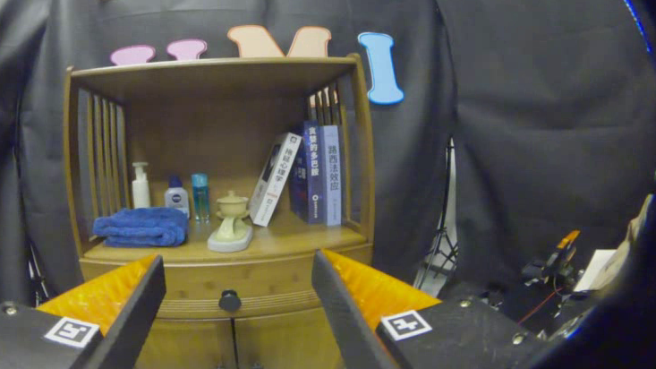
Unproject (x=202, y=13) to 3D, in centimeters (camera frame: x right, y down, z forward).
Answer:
(-38.3, -65.5, 75.6)

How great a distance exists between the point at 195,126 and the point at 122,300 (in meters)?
0.77

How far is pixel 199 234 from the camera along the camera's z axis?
59.7 centimetres

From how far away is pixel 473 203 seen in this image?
123.4 centimetres

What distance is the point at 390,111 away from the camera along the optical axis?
106.2cm

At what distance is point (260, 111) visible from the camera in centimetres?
81.6

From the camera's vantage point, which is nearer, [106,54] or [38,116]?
[38,116]

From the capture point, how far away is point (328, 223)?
68.2 cm

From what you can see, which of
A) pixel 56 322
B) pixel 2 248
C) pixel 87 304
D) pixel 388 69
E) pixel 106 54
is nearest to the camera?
pixel 56 322

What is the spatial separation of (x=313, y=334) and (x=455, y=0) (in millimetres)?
1588

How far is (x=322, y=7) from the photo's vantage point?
36.35 inches

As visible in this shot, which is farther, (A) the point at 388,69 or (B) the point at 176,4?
(A) the point at 388,69

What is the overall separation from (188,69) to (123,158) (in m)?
0.40

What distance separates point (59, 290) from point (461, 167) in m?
1.67

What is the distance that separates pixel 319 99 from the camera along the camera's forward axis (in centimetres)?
76.6

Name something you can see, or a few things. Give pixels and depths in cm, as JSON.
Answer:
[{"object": "top shelf", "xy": [213, 74], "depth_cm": 50.3}, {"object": "round dark knob", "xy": [230, 302], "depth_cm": 43.8}, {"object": "folded blue towel", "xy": [140, 227], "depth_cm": 46.4}, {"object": "countertop", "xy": [276, 244], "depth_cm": 55.8}, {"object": "small pale figurine", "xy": [230, 224], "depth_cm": 52.1}]

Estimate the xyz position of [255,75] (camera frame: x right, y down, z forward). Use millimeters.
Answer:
(-141, -257, 552)

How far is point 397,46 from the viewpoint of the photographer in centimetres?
106.0
